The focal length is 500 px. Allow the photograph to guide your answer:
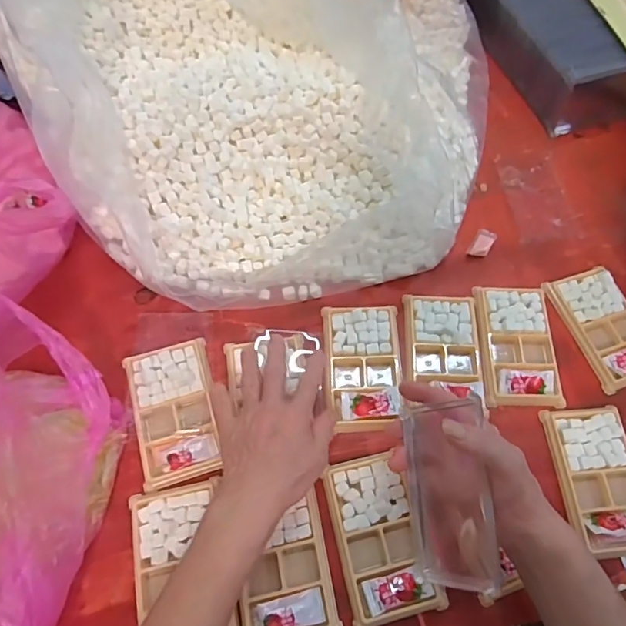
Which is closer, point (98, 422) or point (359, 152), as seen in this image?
point (98, 422)

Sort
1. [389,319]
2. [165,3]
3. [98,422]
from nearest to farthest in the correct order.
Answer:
[98,422] → [389,319] → [165,3]

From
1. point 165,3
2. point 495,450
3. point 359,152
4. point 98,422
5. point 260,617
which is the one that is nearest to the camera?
point 495,450

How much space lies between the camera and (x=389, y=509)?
0.442 m

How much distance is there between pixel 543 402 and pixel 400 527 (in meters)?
0.192

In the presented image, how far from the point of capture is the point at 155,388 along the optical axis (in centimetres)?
50.5

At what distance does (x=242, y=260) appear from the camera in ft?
1.862

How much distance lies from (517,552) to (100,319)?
0.455 metres

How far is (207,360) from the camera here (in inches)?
20.66

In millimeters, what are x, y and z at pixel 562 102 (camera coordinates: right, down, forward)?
(324, -270, 638)

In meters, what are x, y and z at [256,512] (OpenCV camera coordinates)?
(-0.042, 0.153, 0.383)

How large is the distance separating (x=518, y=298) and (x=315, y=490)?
0.299 m

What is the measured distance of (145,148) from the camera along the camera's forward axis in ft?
1.886

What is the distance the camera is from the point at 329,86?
2.019 feet

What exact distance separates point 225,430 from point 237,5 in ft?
1.929

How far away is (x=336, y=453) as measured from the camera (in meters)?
0.482

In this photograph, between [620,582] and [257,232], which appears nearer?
[620,582]

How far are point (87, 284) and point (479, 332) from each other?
1.409 feet

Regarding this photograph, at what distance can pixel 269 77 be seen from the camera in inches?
24.21

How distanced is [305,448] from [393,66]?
388mm

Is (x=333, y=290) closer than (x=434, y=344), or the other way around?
(x=434, y=344)

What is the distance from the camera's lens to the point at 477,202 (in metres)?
0.614

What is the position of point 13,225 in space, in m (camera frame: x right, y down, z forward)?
(-0.273, -0.079, 0.494)
